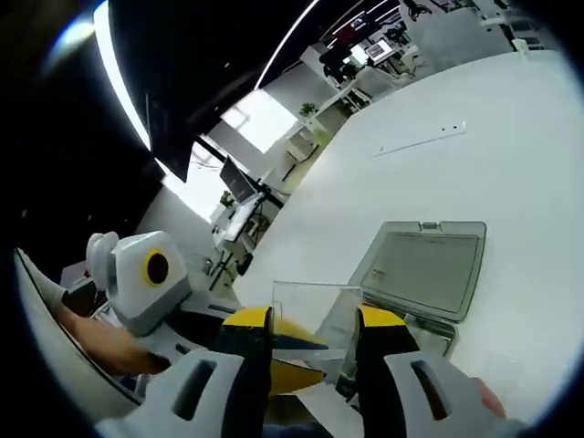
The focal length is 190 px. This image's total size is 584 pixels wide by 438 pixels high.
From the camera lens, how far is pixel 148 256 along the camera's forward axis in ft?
0.322

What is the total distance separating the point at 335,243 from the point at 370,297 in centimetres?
20.0

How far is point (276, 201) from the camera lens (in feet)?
3.598

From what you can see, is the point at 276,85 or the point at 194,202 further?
the point at 276,85

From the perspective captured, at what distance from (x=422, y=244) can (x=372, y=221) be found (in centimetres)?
14.1

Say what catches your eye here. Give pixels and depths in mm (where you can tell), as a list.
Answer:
- dual guide fixture [422, 265]: 210 mm
- transparent divider [315, 310]

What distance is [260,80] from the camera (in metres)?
3.684

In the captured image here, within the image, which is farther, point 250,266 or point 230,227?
point 230,227

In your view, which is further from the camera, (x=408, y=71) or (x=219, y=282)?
(x=219, y=282)

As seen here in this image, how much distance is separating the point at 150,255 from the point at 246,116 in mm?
4845

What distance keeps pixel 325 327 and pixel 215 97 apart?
167.37 inches

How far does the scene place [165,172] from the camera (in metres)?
3.145

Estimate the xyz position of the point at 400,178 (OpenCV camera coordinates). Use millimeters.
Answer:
(197, -94, 370)

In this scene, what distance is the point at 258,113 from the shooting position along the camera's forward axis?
408.3 cm

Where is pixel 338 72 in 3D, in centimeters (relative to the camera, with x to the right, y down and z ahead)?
(62.0, -303.3, 299.3)

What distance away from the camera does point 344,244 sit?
15.15 inches

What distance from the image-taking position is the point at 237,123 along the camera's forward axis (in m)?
3.911

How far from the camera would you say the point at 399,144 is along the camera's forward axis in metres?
0.454
